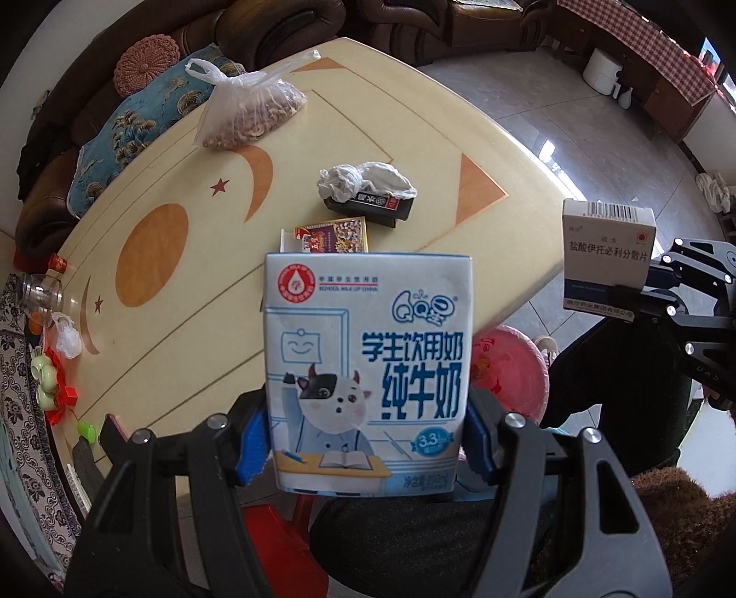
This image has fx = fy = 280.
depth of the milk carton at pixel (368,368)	7.9 centimetres.
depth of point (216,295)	34.6 centimetres.
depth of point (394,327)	8.0 centimetres.
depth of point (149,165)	47.0 centimetres.
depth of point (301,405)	7.9 centimetres.
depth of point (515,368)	53.9 centimetres.
